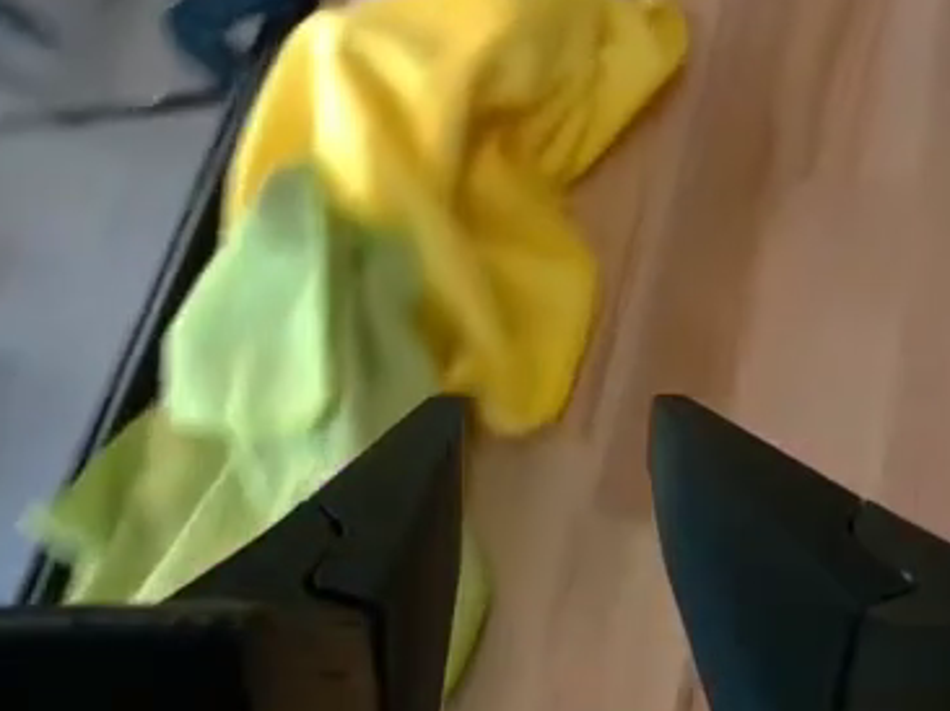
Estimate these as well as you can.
With depth held fixed, what translation aligns the gripper with the yellow towel at 463,125? Answer in mm. Just the number. Positive means left and down.
Answer: 21, -9
Relative to the hand, does the lime towel at 266,377 fall on the left or right?
Answer: left
Give me the range from the camera to the yellow towel at 463,125. Answer in mm. Just the number.
Answer: 293
Ignoring left-right and up-down, how far ahead of the fingers along the gripper's pointing direction is the lime towel at 266,377? Answer in mm. Just the number.
Answer: 163
